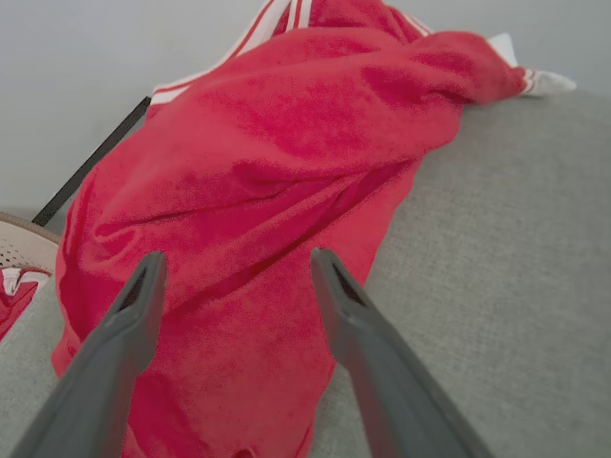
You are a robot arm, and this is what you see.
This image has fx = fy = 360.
quick q: point (531, 124) under 600 mm from the cam? Answer yes or no. Yes
Does the camera see point (419, 236) at a greater distance than point (479, 134)? Answer yes or no. No
If I drew a straight line from point (508, 359) to point (275, 437), how long would it be (millimeters)? About 111 mm
Less than 300 mm between the lens and point (20, 374)? Answer yes or no. Yes
what is distance of point (542, 362) to the camera
Give it in millimeters. About 182 mm
